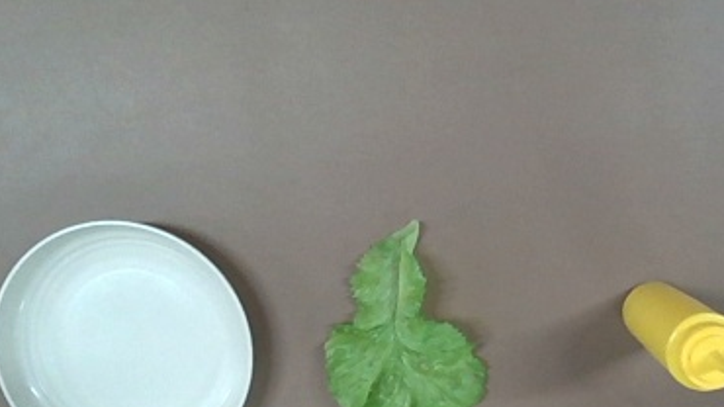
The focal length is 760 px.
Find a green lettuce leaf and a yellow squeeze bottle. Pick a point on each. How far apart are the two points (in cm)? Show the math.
Green lettuce leaf: at (407, 376), depth: about 58.0 cm
Yellow squeeze bottle: at (699, 343), depth: about 43.6 cm
Offset in the image plane: about 18.2 cm
Depth offset = 58.0 - 43.6 = 14.4 cm
Straight-line distance = sqrt(offset in the image plane^2 + depth offset^2) = sqrt(18.2^2 + 14.4^2) = 23.2 cm
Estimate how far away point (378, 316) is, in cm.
57.2
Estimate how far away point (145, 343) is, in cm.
58.6
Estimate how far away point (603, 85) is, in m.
0.555
